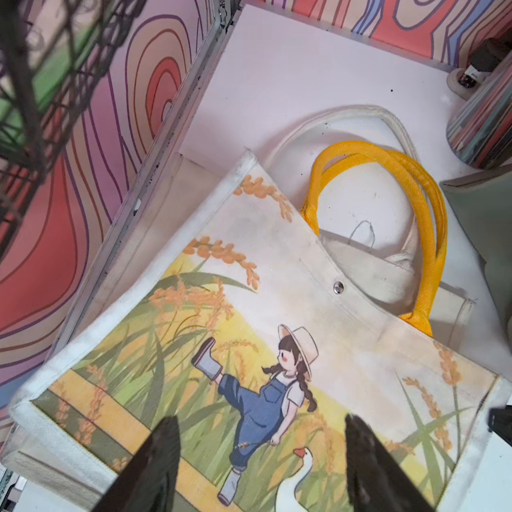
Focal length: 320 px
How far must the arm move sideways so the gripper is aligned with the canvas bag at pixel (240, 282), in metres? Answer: left by 0.018 m
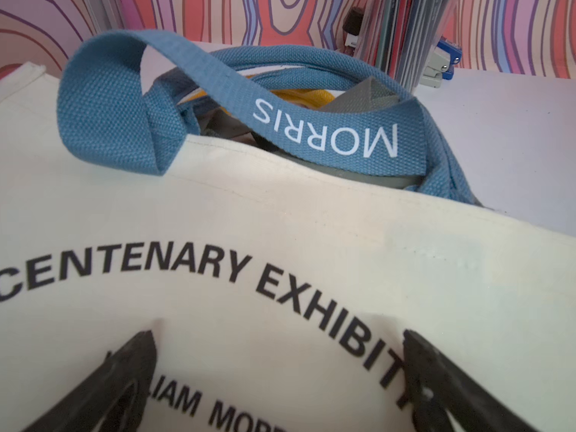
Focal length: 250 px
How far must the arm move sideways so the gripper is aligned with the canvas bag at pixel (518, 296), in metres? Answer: right by 0.098 m
